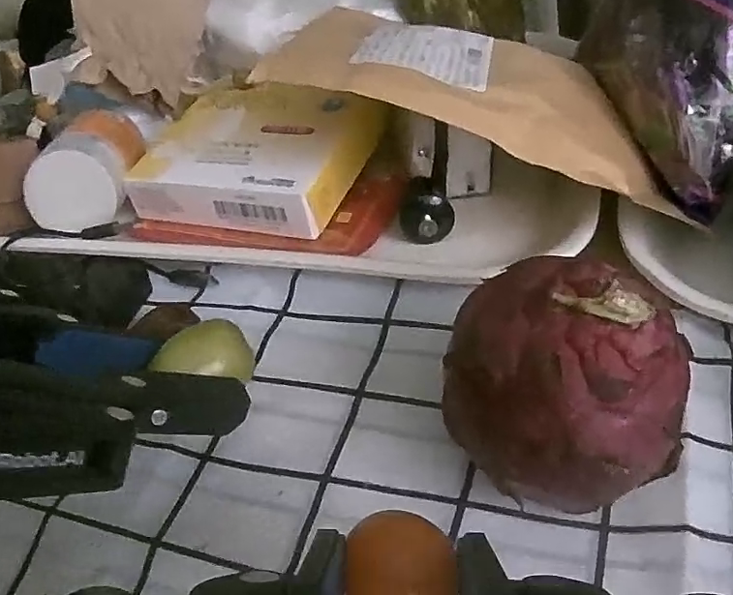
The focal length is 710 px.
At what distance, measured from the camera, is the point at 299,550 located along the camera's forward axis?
0.715 ft

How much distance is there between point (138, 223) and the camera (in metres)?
0.36

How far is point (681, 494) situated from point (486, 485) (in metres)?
0.07

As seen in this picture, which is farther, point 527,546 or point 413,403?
point 413,403

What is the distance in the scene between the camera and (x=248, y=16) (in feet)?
1.32

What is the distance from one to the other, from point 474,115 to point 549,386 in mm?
135

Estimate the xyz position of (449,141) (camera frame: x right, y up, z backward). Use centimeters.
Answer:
(3.9, 7.5, -34.2)

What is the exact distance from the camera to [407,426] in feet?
0.83

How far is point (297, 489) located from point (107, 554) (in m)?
0.07

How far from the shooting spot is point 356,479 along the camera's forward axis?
0.778 feet

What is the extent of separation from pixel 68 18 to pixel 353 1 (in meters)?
0.52

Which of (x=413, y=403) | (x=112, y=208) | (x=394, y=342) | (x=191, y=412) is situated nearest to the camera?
(x=191, y=412)

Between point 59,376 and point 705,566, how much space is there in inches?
7.51

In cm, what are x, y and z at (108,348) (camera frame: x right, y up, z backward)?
(-8.4, -1.5, -22.6)

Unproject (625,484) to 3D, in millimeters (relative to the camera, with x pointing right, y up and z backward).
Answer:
(73, -52, -191)

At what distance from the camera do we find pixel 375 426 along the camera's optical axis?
0.836ft

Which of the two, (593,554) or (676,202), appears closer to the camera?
(593,554)

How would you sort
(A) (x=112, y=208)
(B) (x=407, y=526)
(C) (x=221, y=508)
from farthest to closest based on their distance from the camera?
(A) (x=112, y=208) → (C) (x=221, y=508) → (B) (x=407, y=526)

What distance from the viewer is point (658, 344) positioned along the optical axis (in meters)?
0.19

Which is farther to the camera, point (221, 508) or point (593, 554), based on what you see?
point (221, 508)

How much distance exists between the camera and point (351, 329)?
29.5cm

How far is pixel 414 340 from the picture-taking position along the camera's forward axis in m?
0.29

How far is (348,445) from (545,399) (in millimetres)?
87
